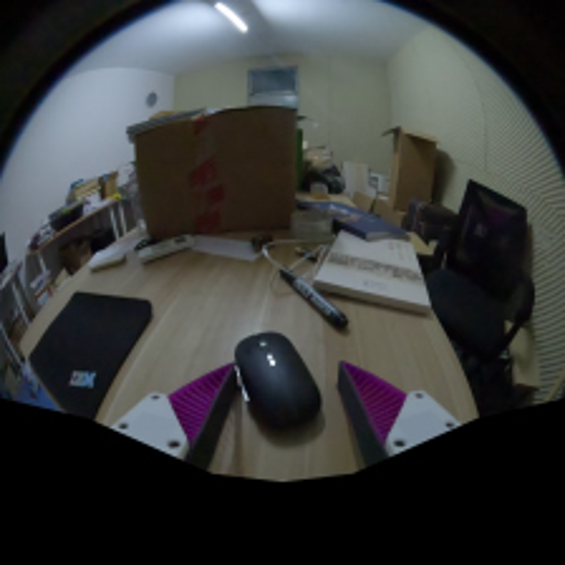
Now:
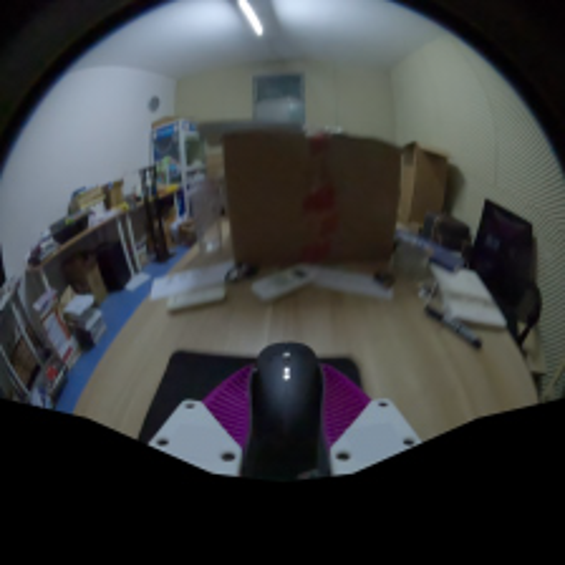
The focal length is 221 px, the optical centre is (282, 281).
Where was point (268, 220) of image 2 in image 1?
[165, 197]
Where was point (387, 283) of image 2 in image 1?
[258, 248]
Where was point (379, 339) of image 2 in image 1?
[198, 293]
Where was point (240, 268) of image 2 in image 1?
[148, 238]
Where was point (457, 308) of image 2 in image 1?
[329, 273]
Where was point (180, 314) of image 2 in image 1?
[96, 272]
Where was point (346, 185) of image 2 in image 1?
[227, 156]
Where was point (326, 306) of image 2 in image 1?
[182, 265]
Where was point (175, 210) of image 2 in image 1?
hidden
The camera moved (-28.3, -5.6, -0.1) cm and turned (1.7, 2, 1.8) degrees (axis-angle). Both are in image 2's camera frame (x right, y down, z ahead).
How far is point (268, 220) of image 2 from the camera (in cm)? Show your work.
Match in image 1: (165, 197)
Lens distortion: too large to triangulate
Estimated depth ≈ 46.1 cm
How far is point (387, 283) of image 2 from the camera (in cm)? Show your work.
Match in image 1: (258, 248)
Lens distortion: too large to triangulate
Estimated depth ≈ 42.8 cm
